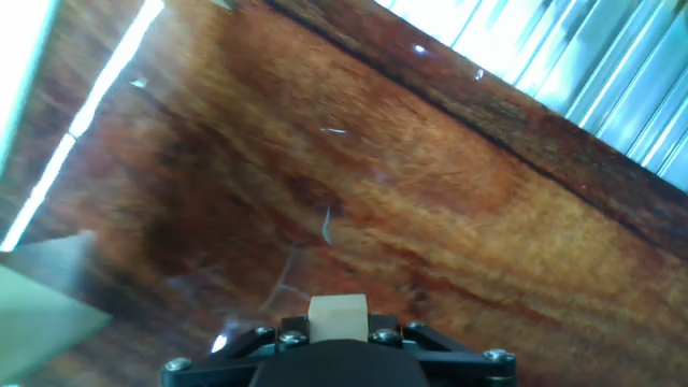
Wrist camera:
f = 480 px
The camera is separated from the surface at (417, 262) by 54 cm.
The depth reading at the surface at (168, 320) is 56 cm.
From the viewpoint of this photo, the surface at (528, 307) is 54 cm away.
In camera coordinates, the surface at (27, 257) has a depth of 57 cm.
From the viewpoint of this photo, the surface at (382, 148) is 54 cm away.
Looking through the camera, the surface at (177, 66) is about 54 cm away.
